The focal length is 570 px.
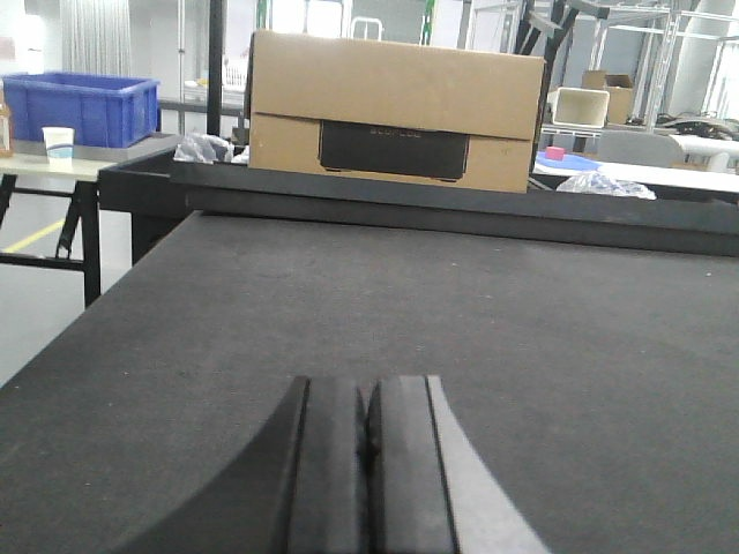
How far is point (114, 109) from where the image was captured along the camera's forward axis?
1.35 meters

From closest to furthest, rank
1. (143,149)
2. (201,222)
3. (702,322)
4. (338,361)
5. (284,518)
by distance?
(284,518)
(338,361)
(702,322)
(201,222)
(143,149)

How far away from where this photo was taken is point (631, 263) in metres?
0.85

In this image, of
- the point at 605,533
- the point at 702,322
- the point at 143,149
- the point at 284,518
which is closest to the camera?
the point at 284,518

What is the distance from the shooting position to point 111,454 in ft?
1.16

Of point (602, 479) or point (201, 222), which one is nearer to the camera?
point (602, 479)

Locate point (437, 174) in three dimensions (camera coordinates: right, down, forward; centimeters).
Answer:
(13.5, -12.7, 93.8)

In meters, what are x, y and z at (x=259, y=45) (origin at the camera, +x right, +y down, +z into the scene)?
(-0.153, -0.329, 0.911)

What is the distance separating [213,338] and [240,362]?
5.2 centimetres

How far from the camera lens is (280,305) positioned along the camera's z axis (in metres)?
0.60

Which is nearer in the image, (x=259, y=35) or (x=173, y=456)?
(x=173, y=456)

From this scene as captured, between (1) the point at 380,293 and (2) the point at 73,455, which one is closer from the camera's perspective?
(2) the point at 73,455

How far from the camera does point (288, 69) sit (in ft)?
2.94

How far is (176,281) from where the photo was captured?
646mm

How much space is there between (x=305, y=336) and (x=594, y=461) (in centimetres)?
26.2

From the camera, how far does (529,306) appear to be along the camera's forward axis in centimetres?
65.6

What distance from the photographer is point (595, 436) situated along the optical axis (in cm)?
41.5

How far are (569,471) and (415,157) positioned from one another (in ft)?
2.07

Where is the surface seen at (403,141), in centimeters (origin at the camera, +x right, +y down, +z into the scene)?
(7.8, -17.9, 92.4)

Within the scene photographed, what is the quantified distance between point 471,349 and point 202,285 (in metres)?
0.30

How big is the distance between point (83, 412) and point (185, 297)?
218 mm

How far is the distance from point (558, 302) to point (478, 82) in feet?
1.35

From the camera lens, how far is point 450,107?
0.92 m
